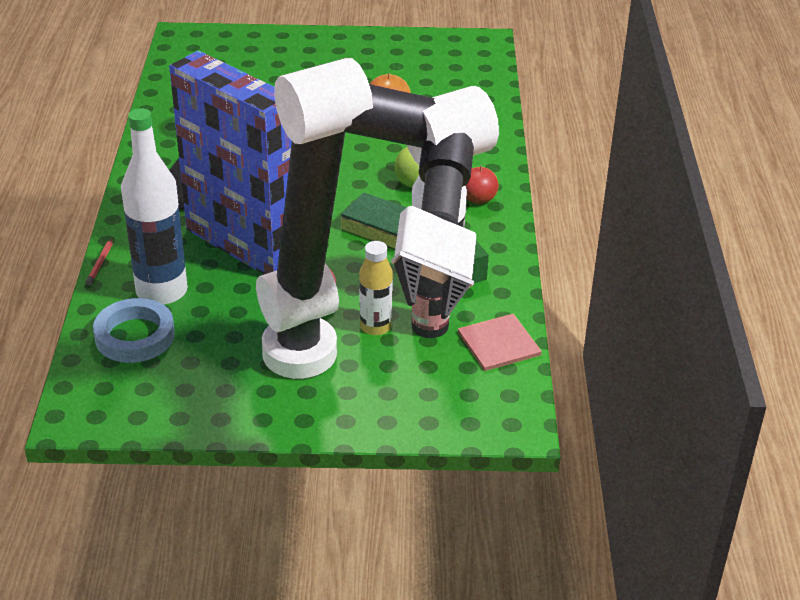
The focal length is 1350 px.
I need the actual distance from the pencil at (99, 262) to the tile at (499, 342), not the on-screen one. I need it in m. Roughly is fine.
Answer: I get 0.6 m.
depth of the tile at (499, 342)
I need it in m. Roughly is fine.
Answer: I'd say 1.9 m.
Depth-wise, the spot at pixel (403, 156) or the bottle at (375, 290): which comes first?
Answer: the bottle at (375, 290)
I'm wondering how far the box at (230, 158) is from the bottle at (375, 290). I need it in m. Roughly is fine.
Answer: Approximately 0.3 m.
How far back from the lens is the pencil at (99, 262), in m? Roughly is fine.
Answer: Approximately 2.0 m.
distance camera the spot at pixel (430, 289)
I need it in m. Roughly is fine.
Answer: 1.9 m or so.
Measure the straight-line distance from the spot at pixel (403, 156) to the spot at pixel (629, 341). I need it in m. Roughly is fine.
Answer: Straight line: 0.6 m.
The spot at pixel (629, 341) is it farther from camera than the box at (230, 158)?
Answer: yep
